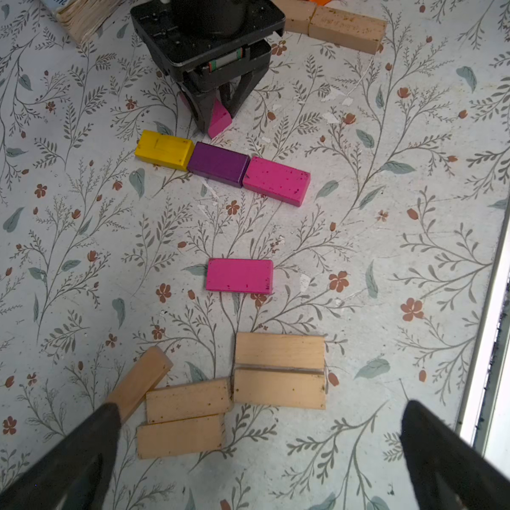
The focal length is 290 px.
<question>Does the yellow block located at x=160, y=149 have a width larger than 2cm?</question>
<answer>yes</answer>
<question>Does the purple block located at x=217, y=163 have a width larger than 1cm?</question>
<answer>yes</answer>
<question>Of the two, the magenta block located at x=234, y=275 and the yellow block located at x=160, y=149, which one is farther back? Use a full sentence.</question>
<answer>Comparing how far the magenta block located at x=234, y=275 and the yellow block located at x=160, y=149 are from the camera, the farther is the yellow block.</answer>
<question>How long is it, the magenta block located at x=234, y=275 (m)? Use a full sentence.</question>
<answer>Measured end to end, the magenta block located at x=234, y=275 is approximately 0.06m.</answer>
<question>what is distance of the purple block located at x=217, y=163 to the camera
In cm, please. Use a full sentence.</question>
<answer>The camera sees the purple block located at x=217, y=163 at a depth of 28cm.</answer>
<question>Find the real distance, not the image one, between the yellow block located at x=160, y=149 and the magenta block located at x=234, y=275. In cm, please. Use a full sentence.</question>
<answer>The distance separating the yellow block located at x=160, y=149 and the magenta block located at x=234, y=275 is roughly 15cm.</answer>
